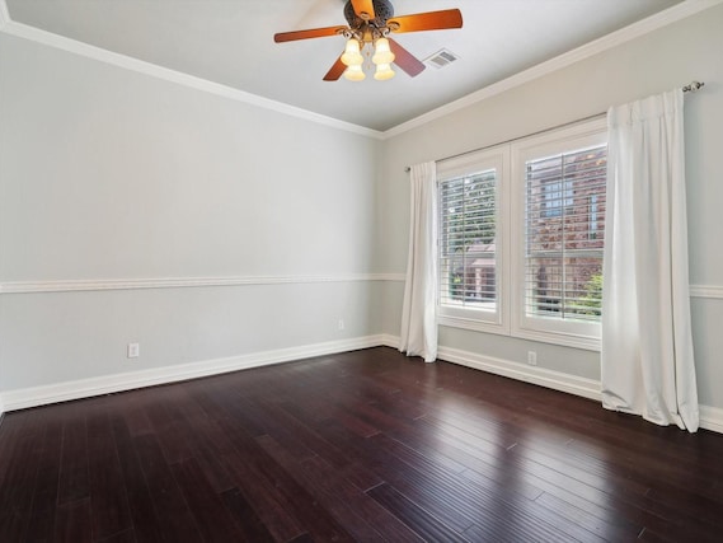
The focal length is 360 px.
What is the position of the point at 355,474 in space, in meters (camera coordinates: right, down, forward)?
(-0.03, 1.10, 1.95)

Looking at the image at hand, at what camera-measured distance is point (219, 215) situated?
12.1ft

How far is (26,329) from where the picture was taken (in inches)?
111

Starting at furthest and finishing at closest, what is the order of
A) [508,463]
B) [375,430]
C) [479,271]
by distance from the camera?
[479,271], [375,430], [508,463]

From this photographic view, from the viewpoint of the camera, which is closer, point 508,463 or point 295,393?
point 508,463

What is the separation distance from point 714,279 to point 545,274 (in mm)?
1128

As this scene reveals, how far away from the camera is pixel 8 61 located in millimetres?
2718

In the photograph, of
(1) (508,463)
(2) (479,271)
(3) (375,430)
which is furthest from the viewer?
(2) (479,271)

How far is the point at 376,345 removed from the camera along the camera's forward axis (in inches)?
197

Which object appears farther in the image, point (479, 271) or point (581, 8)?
point (479, 271)

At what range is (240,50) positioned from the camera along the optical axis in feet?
10.00

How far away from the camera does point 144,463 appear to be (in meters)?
2.05

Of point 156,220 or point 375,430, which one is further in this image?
point 156,220

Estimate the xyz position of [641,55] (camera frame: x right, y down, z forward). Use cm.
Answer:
(213, -164, 275)

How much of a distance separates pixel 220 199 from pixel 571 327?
3538mm

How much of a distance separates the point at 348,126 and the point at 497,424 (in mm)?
3821

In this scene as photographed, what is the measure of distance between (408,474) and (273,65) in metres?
3.42

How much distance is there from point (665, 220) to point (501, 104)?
1.87 metres

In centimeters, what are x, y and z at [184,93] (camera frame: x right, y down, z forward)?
(-170, -171, 348)

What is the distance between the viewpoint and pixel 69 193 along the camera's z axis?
2946 mm

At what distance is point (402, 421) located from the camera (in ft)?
8.58

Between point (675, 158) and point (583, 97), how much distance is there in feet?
3.06

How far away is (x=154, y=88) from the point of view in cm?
332
